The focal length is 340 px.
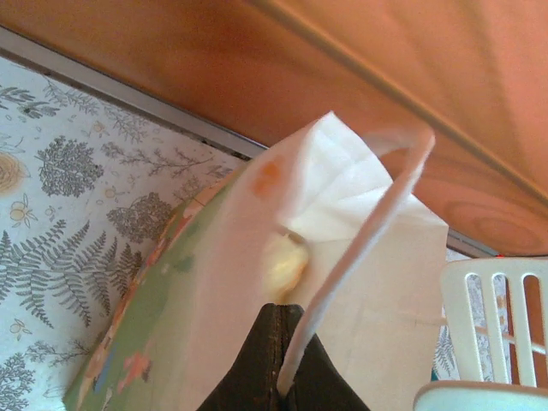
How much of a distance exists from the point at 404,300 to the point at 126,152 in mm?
315

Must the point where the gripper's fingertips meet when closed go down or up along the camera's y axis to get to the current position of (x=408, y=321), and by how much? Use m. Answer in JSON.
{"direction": "down", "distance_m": 0.036}

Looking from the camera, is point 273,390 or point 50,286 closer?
point 273,390

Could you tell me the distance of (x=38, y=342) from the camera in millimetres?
295

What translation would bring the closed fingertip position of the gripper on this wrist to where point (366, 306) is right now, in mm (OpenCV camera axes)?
(57, 32, 117)

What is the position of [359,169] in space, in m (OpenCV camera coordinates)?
(0.050, -0.020, 0.197)

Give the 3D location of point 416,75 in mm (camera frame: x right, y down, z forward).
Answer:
(142, -129, 332)

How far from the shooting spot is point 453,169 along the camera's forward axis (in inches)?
19.34

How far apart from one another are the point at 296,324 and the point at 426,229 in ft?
0.540

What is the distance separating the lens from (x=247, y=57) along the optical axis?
1.115 feet

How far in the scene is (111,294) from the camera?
33.4cm

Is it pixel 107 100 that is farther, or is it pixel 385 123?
pixel 385 123

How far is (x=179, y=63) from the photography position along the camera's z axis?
0.359m

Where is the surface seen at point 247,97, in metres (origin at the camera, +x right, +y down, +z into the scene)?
(-0.033, -0.128, 0.397)

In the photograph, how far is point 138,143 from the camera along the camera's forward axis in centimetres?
37.6

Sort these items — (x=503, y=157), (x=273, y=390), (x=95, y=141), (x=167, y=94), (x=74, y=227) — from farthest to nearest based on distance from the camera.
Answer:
1. (x=503, y=157)
2. (x=167, y=94)
3. (x=95, y=141)
4. (x=74, y=227)
5. (x=273, y=390)

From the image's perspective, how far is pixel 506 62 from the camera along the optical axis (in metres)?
0.302

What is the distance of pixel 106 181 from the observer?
1.149 ft

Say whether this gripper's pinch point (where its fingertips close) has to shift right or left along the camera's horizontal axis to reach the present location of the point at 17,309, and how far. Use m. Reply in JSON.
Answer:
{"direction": "left", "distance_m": 0.228}

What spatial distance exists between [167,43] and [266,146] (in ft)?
0.665

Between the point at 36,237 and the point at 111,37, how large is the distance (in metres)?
0.210

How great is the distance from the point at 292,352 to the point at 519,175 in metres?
0.550

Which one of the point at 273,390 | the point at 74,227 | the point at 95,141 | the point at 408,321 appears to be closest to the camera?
the point at 273,390

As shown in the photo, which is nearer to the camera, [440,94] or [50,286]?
[50,286]

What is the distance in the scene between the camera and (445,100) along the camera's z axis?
360 mm

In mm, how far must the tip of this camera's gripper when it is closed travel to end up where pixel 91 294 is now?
296

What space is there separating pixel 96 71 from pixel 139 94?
0.161 ft
